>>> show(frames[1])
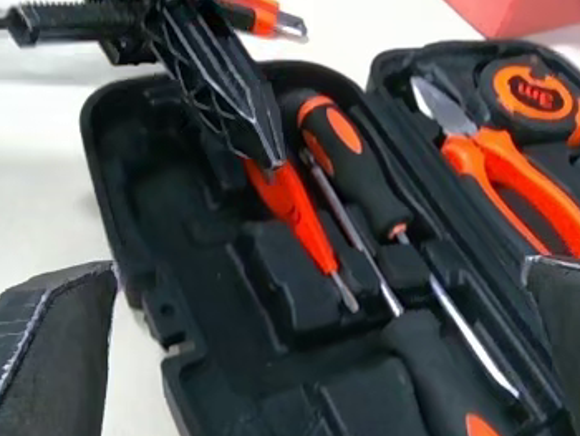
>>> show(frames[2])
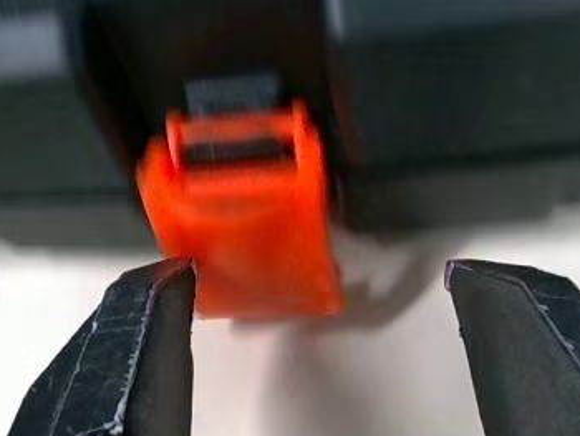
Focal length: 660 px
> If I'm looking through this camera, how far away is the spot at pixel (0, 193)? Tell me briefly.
It's 11.9 cm away.
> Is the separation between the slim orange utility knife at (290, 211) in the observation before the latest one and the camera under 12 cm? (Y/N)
N
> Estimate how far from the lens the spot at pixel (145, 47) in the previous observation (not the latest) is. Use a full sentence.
The camera is 26.2 cm from the spot at pixel (145, 47) in the previous observation (not the latest).
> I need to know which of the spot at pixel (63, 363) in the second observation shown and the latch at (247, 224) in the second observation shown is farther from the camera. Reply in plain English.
Looks like the latch at (247, 224) in the second observation shown.
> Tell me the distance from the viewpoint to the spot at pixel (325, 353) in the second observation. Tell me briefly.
The depth is 13.0 cm.
